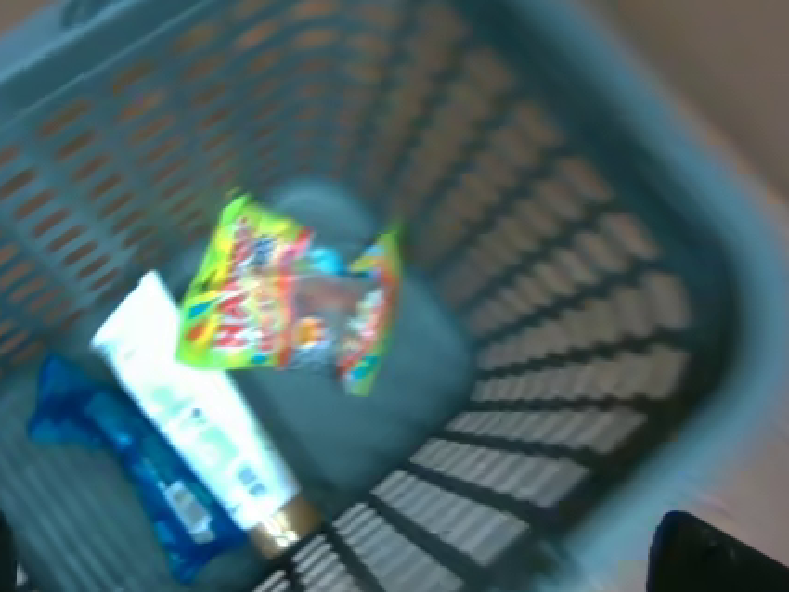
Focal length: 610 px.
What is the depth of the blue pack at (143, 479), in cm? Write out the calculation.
Actual size ≈ 17.9 cm
Endpoints: (38, 377), (220, 554)
Apparent size = √((220 - 38)² + (554 - 377)²) = 254 px
Distance = focal length · actual size / apparent size = 610 · 17.9 / 254 = 43.0 cm
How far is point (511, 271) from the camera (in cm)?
37.7
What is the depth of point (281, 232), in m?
0.462
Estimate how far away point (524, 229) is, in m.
0.342
